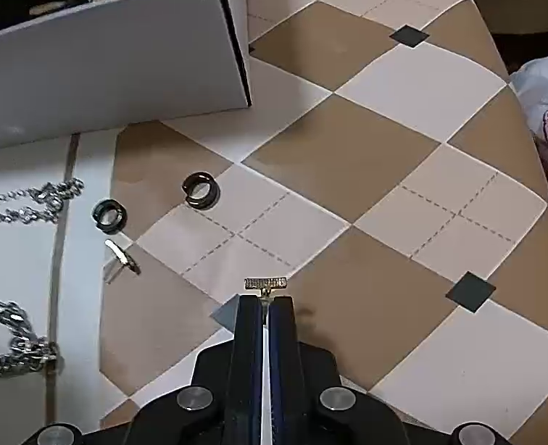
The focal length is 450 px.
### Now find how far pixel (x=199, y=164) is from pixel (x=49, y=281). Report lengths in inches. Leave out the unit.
3.1

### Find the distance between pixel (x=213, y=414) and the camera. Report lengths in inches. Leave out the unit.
3.0

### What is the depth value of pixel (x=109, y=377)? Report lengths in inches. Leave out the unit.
5.9

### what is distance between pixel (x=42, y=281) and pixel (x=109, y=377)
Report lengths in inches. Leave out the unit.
2.0

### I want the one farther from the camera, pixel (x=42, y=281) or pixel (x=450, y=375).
pixel (x=42, y=281)

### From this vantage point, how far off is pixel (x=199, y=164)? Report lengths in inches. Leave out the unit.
7.0

